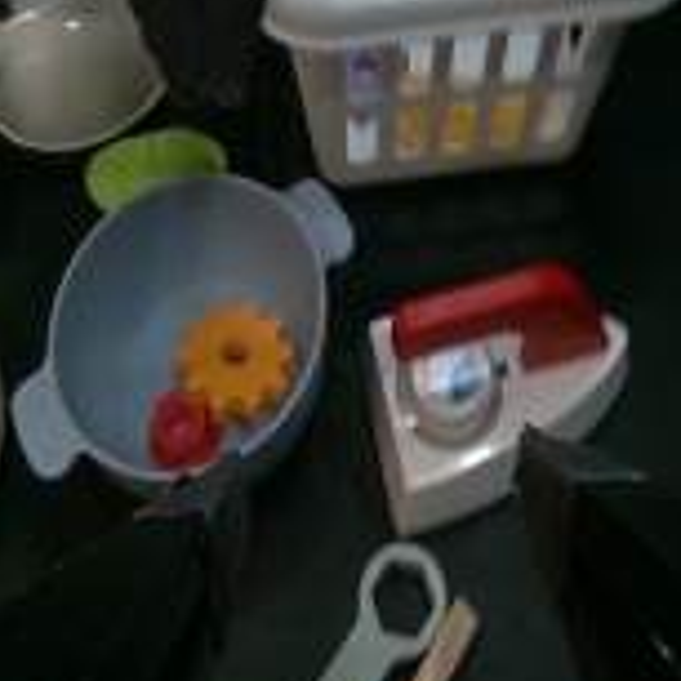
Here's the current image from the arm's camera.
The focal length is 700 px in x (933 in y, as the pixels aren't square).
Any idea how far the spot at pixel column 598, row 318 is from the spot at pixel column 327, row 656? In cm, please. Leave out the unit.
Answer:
16.9
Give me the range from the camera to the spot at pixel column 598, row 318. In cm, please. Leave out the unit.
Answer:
32.4
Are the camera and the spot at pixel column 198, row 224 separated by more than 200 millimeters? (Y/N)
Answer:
Y
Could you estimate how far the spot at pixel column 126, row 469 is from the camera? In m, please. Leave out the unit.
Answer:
0.286
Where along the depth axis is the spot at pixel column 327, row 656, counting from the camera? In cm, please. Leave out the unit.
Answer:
29.5
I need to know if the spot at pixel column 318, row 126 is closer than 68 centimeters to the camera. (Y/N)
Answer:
Y
